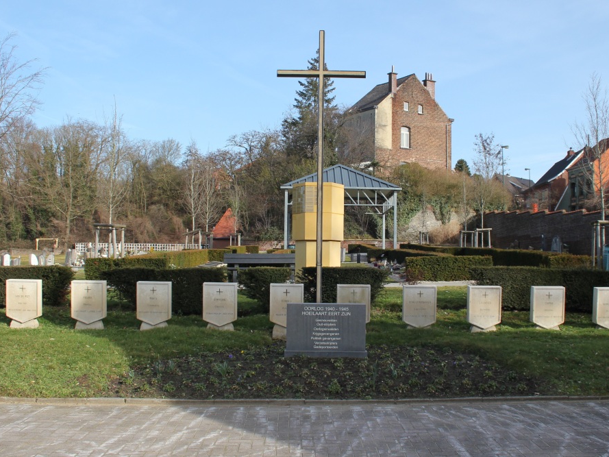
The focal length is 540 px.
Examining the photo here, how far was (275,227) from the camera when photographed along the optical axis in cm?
4757

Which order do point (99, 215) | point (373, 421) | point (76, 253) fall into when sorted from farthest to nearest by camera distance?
point (99, 215) > point (76, 253) > point (373, 421)

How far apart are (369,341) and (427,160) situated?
4822 centimetres

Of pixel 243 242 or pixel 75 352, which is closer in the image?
pixel 75 352

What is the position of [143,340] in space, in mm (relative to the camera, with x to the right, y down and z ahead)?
(-2618, 1828, 8766)

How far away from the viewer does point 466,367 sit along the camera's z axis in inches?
287

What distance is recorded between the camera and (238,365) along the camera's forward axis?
7331 millimetres

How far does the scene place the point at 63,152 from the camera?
1825 inches

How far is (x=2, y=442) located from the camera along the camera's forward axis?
504 centimetres

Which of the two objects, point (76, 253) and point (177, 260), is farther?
point (76, 253)

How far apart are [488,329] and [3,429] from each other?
25.5 ft

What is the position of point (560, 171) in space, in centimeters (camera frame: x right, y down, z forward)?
(2685, -596, 5580)

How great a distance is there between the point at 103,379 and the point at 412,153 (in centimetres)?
5011

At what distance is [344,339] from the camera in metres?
7.71

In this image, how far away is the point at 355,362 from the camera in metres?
7.49

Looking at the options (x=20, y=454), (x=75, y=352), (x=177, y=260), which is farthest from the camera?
(x=177, y=260)

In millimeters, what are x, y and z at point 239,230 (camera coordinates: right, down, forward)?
(-6246, 194, 51630)

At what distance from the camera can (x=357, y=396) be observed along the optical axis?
635 cm

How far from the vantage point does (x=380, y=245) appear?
42.5m

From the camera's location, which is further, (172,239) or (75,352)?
(172,239)

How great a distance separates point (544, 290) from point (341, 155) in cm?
4136

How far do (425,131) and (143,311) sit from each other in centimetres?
4860

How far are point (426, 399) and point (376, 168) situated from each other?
43.0 meters
